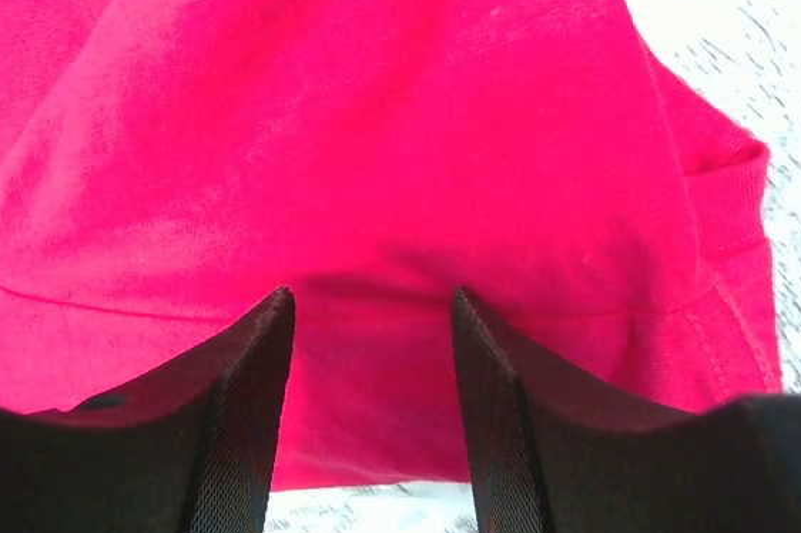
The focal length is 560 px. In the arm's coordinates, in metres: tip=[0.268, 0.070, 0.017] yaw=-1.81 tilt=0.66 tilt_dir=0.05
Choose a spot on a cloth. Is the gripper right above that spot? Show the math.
Cloth: pixel (368, 94)
Spot straight below the gripper: (375, 294)
Error right in the picture ≈ -0.002 m
Error up in the picture ≈ 0.053 m
Picture right, in the arm's axes = (cos(yaw), sin(yaw)) = (cos(-1.81), sin(-1.81)) = (-0.237, -0.972)
Picture up, in the arm's axes = (-sin(yaw), cos(yaw)) = (0.972, -0.237)
Move = error right × picture right + error up × picture up = -0.002 × (-0.237, -0.972) + 0.053 × (0.972, -0.237) = (0.052, -0.011) m
Goal = tip + move = (0.268, 0.070) + (0.052, -0.011) = (0.320, 0.059) m
Length of the move = √(0.052² + (-0.011)²) = 0.053 m
Lined up (within 0.02 m)? 0.053 ≥ 0.02, so no
